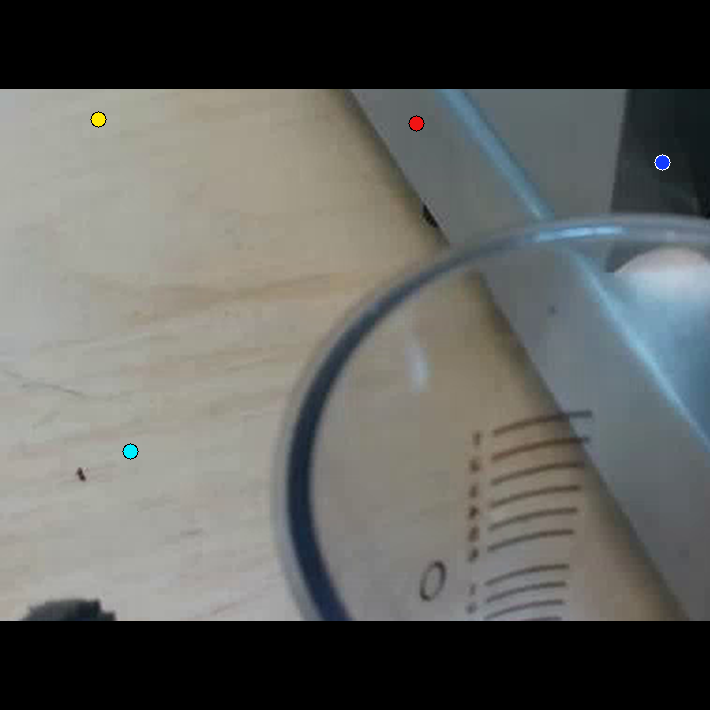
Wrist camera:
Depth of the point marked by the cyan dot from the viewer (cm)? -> Approximately 22.7 centimeters
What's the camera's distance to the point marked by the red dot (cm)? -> Approximately 25.0 centimeters
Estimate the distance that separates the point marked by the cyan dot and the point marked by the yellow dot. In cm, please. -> Approximately 11.9 centimeters
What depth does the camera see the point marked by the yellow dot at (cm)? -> Approximately 31.1 centimeters
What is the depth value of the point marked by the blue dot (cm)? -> Approximately 17.6 centimeters
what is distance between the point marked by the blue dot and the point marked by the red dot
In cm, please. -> Approximately 8.4 centimeters
